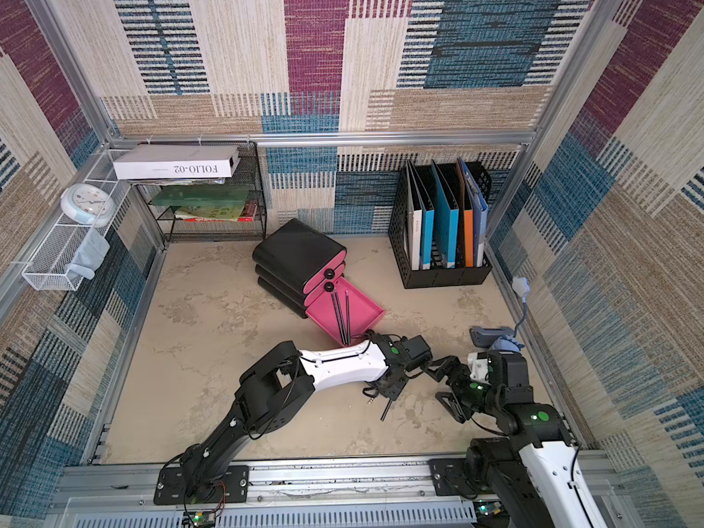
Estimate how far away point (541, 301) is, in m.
0.989
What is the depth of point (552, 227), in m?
0.935
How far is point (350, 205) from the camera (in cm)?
117.7
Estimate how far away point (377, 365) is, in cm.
61.1
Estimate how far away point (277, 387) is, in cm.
55.0
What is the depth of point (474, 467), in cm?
67.6
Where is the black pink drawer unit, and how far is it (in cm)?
(306, 277), 88.6 cm
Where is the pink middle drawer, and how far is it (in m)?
(317, 290), 0.948 m
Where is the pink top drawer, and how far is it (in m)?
(329, 267), 0.929 m
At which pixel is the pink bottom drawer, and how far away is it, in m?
(364, 311), 1.019 m
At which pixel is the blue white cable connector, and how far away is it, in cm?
(520, 285), 79.9 cm
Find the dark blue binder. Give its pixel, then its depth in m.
(477, 201), 0.900 m
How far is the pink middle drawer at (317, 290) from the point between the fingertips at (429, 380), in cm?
36.1
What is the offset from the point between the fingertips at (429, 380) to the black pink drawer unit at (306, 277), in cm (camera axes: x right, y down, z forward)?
-28.9, -23.8, 9.0
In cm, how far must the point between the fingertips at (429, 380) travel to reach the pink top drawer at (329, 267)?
37.3
